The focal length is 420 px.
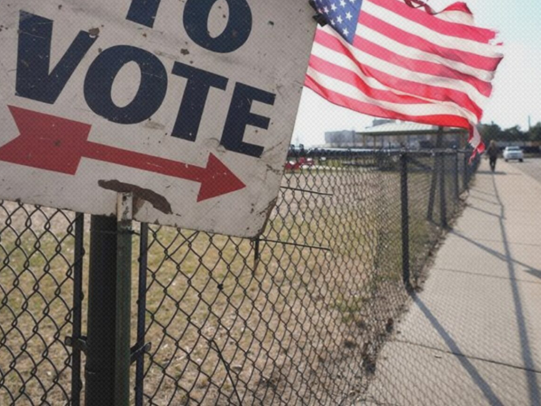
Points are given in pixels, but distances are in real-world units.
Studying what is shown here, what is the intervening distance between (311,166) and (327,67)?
0.66 meters

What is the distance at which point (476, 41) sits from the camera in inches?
110

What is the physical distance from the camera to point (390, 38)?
261 cm

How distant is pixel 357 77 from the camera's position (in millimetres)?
2613

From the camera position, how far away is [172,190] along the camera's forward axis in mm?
1190

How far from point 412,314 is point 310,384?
4.90ft

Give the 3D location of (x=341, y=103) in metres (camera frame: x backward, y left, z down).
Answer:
(-2.62, -0.45, -0.63)

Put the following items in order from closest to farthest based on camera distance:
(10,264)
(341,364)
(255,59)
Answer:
(255,59) < (341,364) < (10,264)

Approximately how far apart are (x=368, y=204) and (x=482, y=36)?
1878 mm

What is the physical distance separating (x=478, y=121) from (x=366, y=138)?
43243mm

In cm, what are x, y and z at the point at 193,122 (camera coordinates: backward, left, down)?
(-122, 22, -23)

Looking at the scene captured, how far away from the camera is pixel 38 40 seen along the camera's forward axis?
3.55ft

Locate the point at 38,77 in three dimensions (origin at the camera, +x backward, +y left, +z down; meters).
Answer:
(-1.07, 0.58, -0.31)

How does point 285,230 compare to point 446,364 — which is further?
point 285,230

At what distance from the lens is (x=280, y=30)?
4.41 ft

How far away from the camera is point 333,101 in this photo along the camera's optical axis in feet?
8.62

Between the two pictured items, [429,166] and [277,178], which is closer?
[277,178]

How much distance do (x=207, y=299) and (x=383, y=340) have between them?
6.18 feet

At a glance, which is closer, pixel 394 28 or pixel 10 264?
pixel 394 28

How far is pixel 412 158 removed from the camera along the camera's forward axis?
589 centimetres

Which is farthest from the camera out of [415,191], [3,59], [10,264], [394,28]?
[415,191]

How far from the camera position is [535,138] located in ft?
248

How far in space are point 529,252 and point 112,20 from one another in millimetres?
6481
